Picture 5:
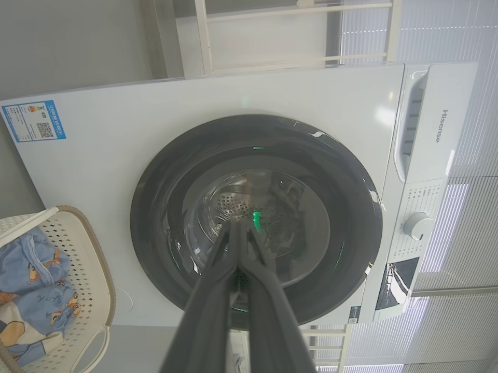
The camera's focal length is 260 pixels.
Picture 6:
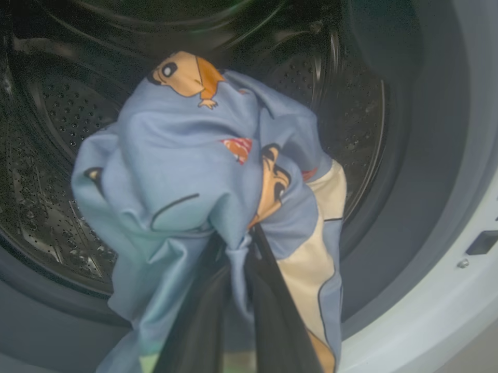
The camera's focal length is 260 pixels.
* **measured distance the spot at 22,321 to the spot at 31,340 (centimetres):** 1.3
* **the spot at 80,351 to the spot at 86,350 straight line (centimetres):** 0.6
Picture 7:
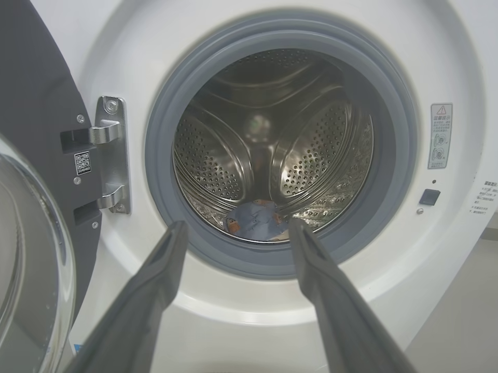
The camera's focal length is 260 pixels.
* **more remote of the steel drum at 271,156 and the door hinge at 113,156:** steel drum
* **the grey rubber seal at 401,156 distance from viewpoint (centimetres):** 29.7
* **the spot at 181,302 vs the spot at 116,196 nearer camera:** spot at 116,196
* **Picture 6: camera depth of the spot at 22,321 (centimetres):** 15.5
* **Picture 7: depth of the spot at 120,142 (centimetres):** 26.1
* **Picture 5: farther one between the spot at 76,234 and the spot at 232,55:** spot at 232,55
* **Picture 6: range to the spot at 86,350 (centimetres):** 18.1
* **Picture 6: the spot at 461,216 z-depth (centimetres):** 14.5
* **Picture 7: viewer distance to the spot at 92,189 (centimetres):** 23.7
